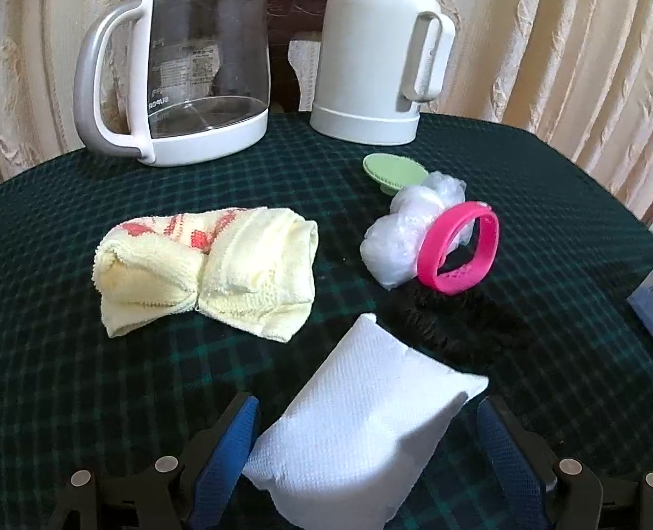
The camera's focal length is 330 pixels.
Point to the green disc, then give the depth in cm. (Use "None" if it's out of view.)
(393, 170), 24.6 cm
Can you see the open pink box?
no
Where in the image can you see a white folded cloth? (Use "None" if it's out of view.)
(367, 428)
